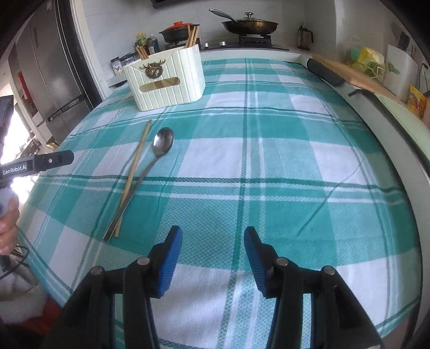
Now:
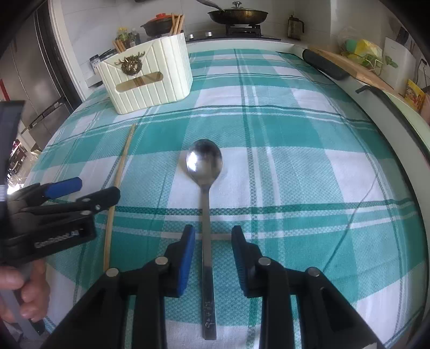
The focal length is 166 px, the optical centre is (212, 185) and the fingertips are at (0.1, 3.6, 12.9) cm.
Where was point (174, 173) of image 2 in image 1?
[185, 154]
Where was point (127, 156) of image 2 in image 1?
[146, 142]
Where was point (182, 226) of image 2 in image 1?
[186, 189]
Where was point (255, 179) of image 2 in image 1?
[247, 159]
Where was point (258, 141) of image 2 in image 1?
[253, 133]
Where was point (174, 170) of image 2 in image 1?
[185, 152]
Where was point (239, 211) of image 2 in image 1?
[231, 180]
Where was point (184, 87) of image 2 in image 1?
[197, 91]
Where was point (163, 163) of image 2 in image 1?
[176, 147]
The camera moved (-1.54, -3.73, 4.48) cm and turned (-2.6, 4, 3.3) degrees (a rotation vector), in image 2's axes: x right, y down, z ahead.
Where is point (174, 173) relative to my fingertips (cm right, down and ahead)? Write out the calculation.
Match in image 1: (185, 154)
Lens distortion: small
With the camera's turn undone = (185, 154) rotated by (2.6, -4, -3.3) degrees = (171, 148)
Shift in y = 148 − 173 = -25 px
Pixels from centre = 148 − 185 = -37 px
Depth = (focal length × move down − pixels from centre × move ahead) ÷ shift = (166 × (-3.73) − (-37) × 4.48) ÷ (-25) = (-619.18 − (-165.76)) ÷ (-25) = -453.42 ÷ (-25) = 18.1 cm
Right of the camera = (x − centre x) × depth ÷ focal length = (174 − 212) × 18.1 ÷ 166 = -4.1 cm
Down from the camera = (y − centre y) × depth ÷ focal length = (173 − 185) × 18.1 ÷ 166 = -1.3 cm
From the fingertips = (right, down, depth) − fingertips = (-4.1, -1.3, 18.1) − (0.1, 3.6, 12.9) = (-4.2, -4.9, 5.2) cm
Would the fingertips close on that exact spot? no
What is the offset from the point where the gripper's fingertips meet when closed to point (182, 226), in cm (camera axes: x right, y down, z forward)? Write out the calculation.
Match in image 1: (186, 189)
Lens distortion: small
With the camera's turn undone = (186, 189) rotated by (2.6, -4, -3.3) degrees = (174, 183)
Shift in y = 183 − 226 = -43 px
Pixels from centre = 183 − 185 = -2 px
Depth = (focal length × move down − pixels from centre × move ahead) ÷ shift = (166 × (-3.73) − (-2) × 4.48) ÷ (-43) = (-619.18 − (-8.96)) ÷ (-43) = -610.22 ÷ (-43) = 14.2 cm
Right of the camera ≈ -2.7 cm
Down from the camera ≈ 3.6 cm
From the fingertips = (right, down, depth) − fingertips = (-2.7, 3.6, 14.2) − (0.1, 3.6, 12.9) = (-2.8, 0.0, 1.3) cm
Would the fingertips close on that exact spot? maybe
